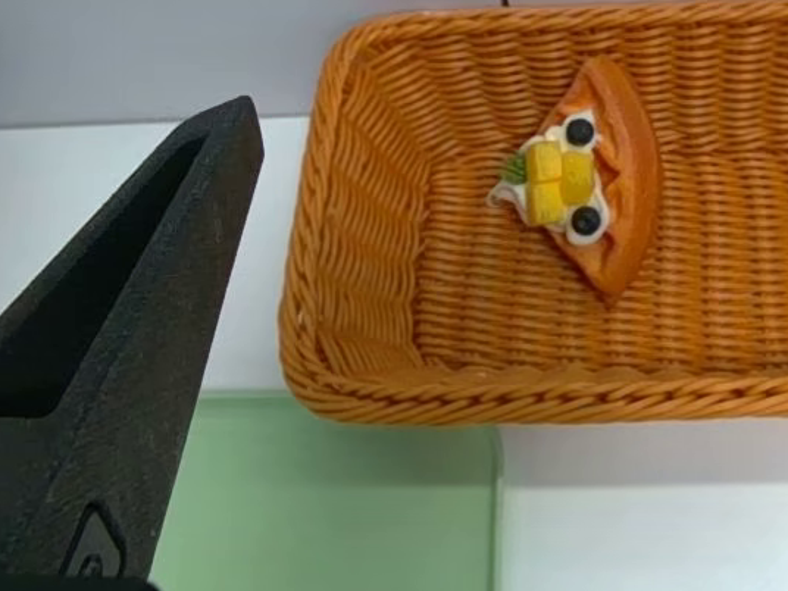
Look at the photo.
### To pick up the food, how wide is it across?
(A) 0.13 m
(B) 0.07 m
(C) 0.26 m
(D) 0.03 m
(B) 0.07 m

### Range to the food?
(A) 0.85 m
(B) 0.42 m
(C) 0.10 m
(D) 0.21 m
(B) 0.42 m

